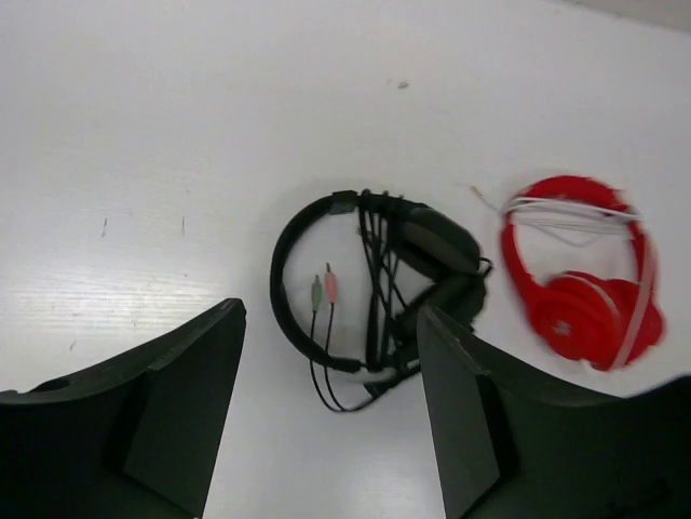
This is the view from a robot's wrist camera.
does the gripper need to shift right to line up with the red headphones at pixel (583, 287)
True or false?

true

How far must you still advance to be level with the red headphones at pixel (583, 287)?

Counting only the direction the gripper points, the red headphones at pixel (583, 287) is ahead of the jaw tips by 0.16 m.

